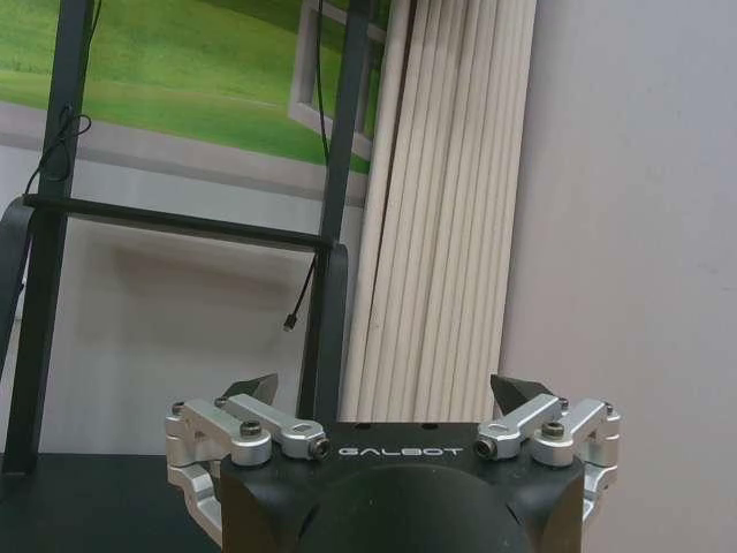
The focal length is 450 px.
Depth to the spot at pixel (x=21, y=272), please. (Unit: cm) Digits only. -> 69.0
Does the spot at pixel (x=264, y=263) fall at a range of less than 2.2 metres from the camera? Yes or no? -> Yes
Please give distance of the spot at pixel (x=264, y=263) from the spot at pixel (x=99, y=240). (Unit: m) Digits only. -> 0.347
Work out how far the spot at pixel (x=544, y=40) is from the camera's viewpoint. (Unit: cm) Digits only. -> 109.8
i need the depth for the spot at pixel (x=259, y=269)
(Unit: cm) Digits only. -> 106.0
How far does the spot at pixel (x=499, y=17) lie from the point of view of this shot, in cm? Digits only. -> 105.4
